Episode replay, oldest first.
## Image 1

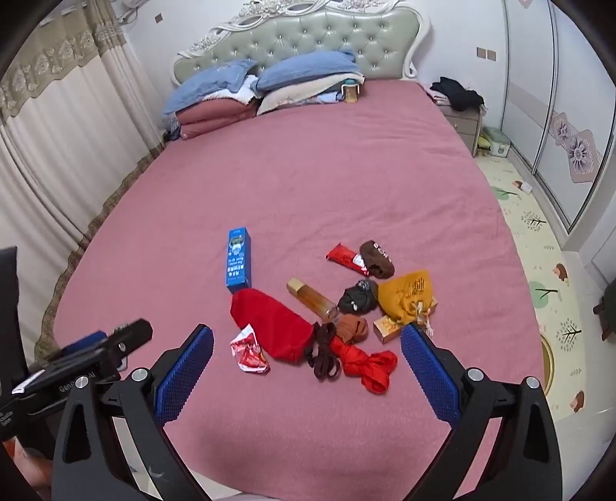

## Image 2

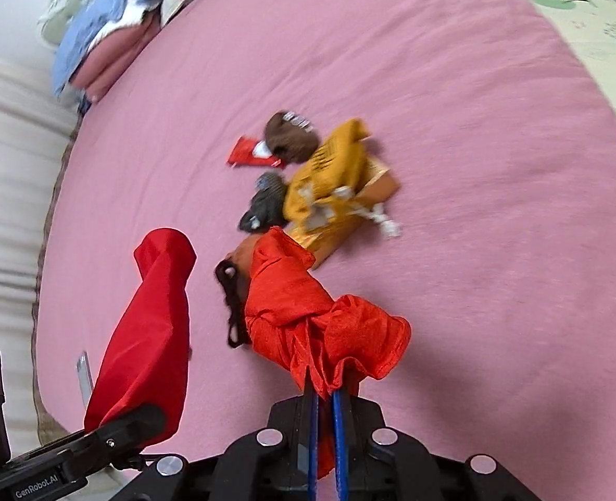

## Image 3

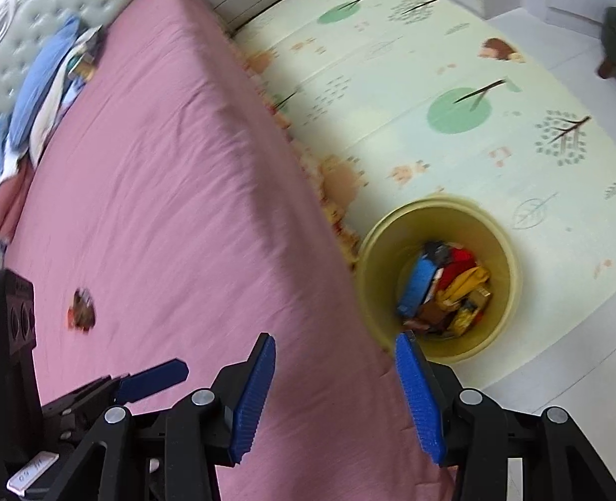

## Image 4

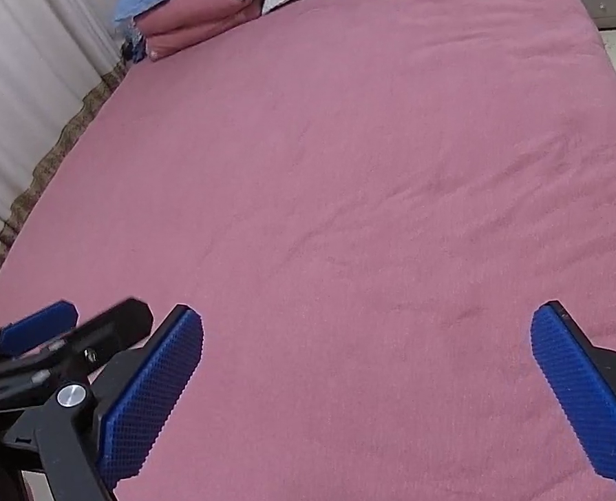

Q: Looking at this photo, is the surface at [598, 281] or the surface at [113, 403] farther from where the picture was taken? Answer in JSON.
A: {"estimate": "surface at [598, 281]"}
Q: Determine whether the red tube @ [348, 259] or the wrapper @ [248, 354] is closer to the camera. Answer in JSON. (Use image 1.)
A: {"estimate": "wrapper"}
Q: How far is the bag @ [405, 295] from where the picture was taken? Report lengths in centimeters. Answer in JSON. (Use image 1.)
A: {"estimate_cm": 36.8}
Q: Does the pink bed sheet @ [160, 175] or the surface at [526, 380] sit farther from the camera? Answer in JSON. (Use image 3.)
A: {"estimate": "surface at [526, 380]"}
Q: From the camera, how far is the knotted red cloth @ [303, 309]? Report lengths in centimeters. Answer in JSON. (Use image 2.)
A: {"estimate_cm": 12.7}
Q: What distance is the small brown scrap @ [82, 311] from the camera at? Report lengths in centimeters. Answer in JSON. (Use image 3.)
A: {"estimate_cm": 44.8}
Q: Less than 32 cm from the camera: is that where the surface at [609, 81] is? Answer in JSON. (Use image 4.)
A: {"estimate": false}
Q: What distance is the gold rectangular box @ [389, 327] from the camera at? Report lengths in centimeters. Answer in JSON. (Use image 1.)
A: {"estimate_cm": 37.2}
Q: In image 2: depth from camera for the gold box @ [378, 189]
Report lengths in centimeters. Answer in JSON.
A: {"estimate_cm": 29.1}
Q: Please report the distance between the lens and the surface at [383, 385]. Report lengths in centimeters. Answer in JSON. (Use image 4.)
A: {"estimate_cm": 50.6}
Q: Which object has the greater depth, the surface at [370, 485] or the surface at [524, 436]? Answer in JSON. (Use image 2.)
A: {"estimate": "surface at [524, 436]"}
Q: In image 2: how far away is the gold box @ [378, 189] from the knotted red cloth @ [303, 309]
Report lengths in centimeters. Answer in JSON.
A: {"estimate_cm": 19.4}
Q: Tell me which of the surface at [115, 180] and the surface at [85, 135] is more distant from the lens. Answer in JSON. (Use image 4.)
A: {"estimate": "surface at [85, 135]"}
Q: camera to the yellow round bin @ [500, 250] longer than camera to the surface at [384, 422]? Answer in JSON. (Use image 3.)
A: {"estimate": true}
